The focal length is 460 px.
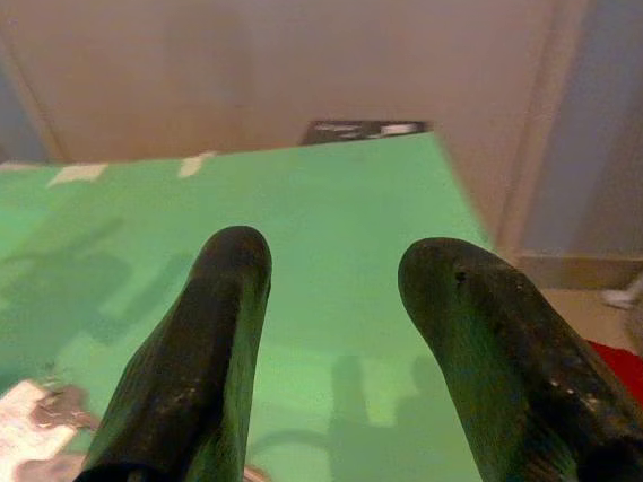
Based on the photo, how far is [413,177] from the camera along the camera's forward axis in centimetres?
36.3

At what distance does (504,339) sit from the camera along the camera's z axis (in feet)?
0.21

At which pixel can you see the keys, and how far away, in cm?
(52,406), 22.6 cm

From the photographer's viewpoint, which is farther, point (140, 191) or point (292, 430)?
point (140, 191)

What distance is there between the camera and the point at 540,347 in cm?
6.2

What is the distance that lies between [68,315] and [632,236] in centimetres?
89.7

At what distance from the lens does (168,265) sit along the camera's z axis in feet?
1.01

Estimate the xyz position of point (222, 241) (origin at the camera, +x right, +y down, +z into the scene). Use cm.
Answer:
(-2.0, 0.0, 9.1)

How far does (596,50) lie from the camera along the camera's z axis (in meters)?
0.63

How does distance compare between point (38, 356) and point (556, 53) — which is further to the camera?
point (556, 53)

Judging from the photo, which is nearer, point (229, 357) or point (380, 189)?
point (229, 357)

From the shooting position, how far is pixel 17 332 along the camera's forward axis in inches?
10.84

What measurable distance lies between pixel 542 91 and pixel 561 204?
0.22 metres

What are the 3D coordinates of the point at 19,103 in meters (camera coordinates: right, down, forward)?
(-0.569, -0.259, 0.827)

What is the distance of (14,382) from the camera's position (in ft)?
0.80

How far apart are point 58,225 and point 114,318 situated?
140 millimetres

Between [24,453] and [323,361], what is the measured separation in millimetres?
144

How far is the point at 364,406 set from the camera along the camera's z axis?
21.4 centimetres
